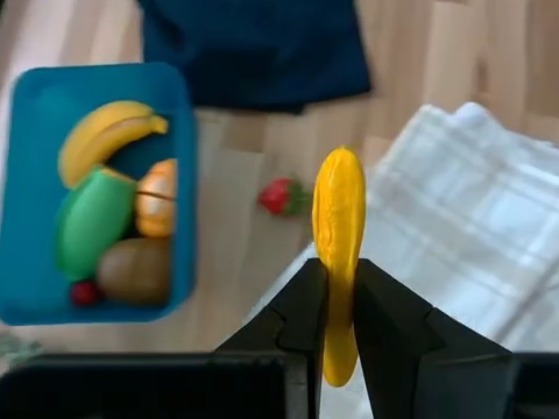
Of the tupperware at pixel (29, 175) and the spot at (303, 49), the one in front from the camera's view is the tupperware at pixel (29, 175).
Of the red strawberry at pixel (276, 194) and the spot at (11, 48), the one in front from the camera's view is the red strawberry at pixel (276, 194).
In terms of distance to the camera, between the banana at pixel (110, 132) and the spot at (383, 296) the larger belongs to the banana at pixel (110, 132).
The camera is separated from the spot at (453, 72) by 333 mm.
The range from the camera to the spot at (485, 153) is 296 mm.
In camera coordinates, the spot at (462, 71) has a depth of 332 mm.
